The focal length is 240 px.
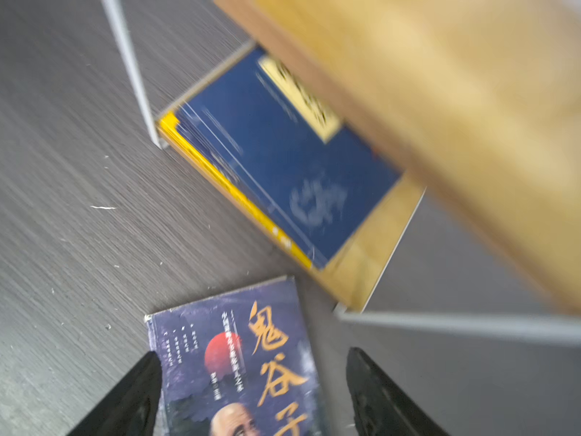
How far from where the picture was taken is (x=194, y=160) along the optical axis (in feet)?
0.815

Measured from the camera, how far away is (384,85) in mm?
110

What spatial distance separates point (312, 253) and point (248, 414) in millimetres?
155

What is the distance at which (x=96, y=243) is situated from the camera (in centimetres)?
22.6

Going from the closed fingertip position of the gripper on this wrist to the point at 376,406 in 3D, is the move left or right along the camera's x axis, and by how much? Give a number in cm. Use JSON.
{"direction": "right", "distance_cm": 3.9}

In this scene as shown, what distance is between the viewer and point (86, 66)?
0.883ft

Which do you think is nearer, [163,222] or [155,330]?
[155,330]

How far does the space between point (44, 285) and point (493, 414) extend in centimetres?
52.3

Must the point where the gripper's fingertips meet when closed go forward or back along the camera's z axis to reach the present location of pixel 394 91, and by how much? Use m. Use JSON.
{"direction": "forward", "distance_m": 0.018}

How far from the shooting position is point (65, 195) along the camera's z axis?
8.90 inches

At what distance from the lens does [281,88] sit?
0.787 feet

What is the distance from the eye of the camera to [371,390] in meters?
0.077

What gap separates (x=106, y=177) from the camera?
24.5 cm

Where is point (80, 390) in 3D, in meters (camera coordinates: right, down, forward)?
(-0.187, 0.144, 0.192)

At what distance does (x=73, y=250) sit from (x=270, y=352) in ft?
0.721

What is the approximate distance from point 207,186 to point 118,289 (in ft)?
0.453

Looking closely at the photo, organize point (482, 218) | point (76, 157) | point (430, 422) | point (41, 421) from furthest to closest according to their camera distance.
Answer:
1. point (76, 157)
2. point (41, 421)
3. point (482, 218)
4. point (430, 422)

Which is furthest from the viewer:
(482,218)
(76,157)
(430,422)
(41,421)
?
(76,157)

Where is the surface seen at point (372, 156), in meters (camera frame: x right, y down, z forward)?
(0.078, -0.057, 0.257)

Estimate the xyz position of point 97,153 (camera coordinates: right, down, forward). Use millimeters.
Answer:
(-218, -68, 248)

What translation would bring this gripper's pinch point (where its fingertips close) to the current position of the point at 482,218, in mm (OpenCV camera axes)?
(90, -51, 17)

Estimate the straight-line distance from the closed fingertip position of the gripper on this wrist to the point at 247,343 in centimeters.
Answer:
16.3

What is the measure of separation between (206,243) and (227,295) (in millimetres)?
62

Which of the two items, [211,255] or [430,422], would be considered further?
[211,255]

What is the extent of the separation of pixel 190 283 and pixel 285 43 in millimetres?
226

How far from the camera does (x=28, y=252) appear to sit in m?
0.202

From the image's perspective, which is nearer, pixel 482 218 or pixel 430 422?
pixel 430 422
